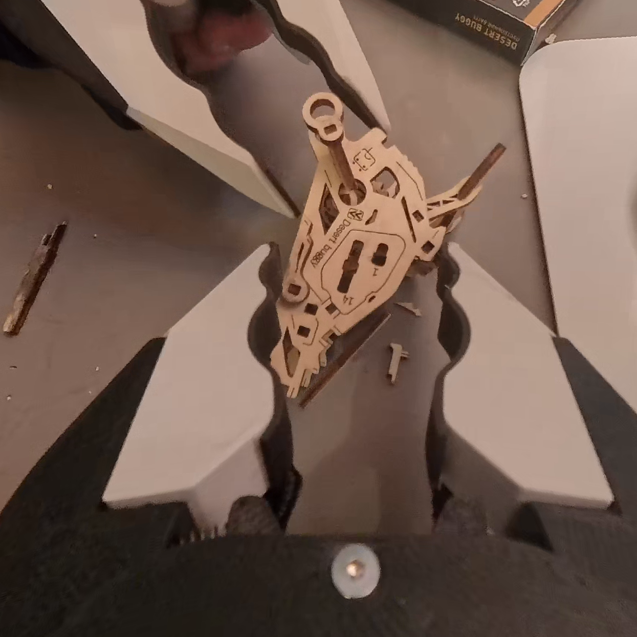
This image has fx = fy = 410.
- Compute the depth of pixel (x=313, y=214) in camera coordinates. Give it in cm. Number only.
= 14.0
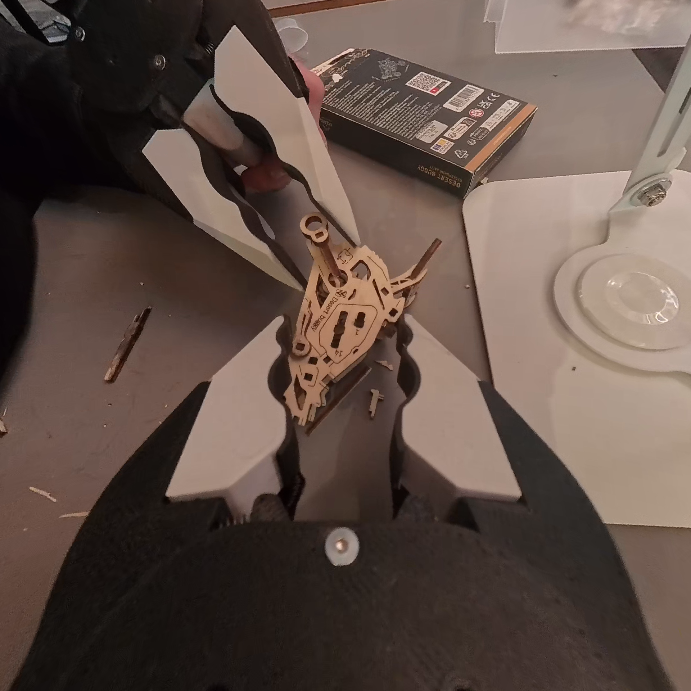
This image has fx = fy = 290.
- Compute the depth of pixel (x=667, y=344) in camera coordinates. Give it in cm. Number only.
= 15.4
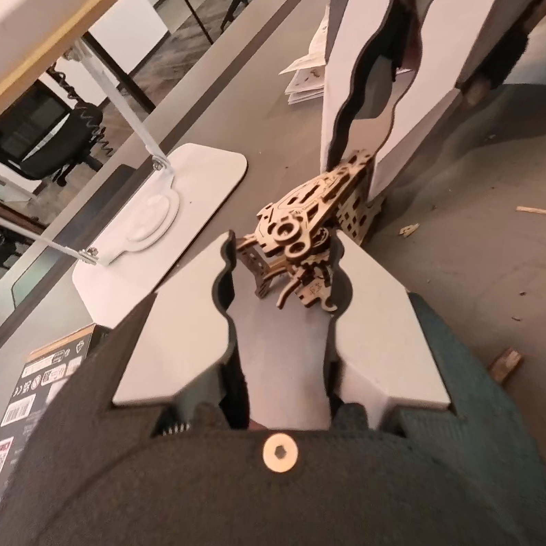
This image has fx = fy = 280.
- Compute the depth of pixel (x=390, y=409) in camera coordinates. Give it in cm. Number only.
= 6.2
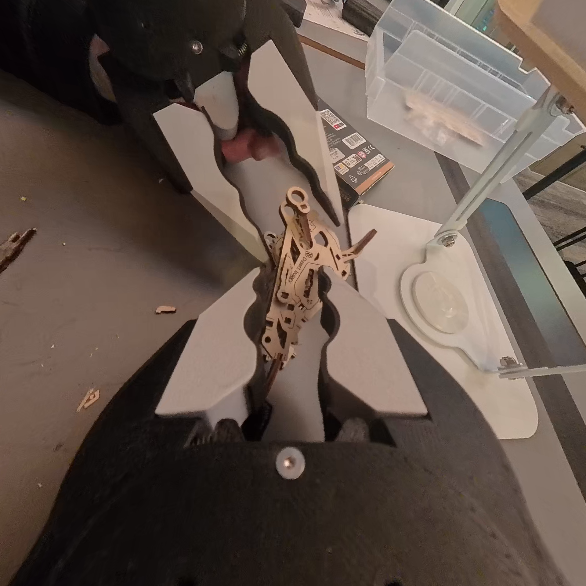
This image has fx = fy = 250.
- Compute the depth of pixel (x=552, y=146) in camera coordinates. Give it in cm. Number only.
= 35.7
